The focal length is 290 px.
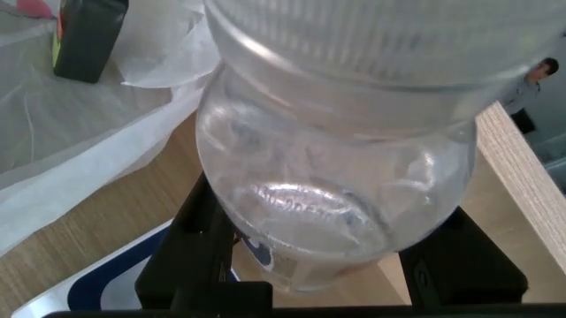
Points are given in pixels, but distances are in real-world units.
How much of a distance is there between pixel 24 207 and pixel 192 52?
214 mm

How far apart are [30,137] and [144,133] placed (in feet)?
0.316

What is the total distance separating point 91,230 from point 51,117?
10.5 centimetres

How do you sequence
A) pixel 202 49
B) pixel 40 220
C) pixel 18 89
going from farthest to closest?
pixel 202 49
pixel 18 89
pixel 40 220

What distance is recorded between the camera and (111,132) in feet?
0.887

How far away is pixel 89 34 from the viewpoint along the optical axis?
233 mm

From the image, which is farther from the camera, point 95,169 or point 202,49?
point 202,49

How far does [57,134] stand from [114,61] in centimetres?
9.5

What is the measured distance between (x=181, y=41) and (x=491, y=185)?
0.317 metres

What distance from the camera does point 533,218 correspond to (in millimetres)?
178

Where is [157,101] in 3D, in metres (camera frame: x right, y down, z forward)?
(-0.132, -0.059, 0.308)

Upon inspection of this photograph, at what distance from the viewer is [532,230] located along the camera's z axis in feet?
0.601

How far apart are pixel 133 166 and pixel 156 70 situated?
0.354 feet

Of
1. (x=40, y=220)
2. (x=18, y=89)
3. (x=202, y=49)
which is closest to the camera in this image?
(x=40, y=220)

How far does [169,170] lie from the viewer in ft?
0.902

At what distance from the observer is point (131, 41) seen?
0.299 meters

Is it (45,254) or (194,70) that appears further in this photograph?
(194,70)

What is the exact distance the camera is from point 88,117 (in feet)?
0.865

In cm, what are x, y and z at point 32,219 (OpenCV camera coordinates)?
(-14.8, 3.8, 16.9)

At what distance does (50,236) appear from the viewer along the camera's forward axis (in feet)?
0.687

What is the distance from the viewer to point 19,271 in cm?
19.1

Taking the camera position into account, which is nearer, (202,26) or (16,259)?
(16,259)

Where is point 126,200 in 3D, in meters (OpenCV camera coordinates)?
(-0.133, 0.038, 0.247)
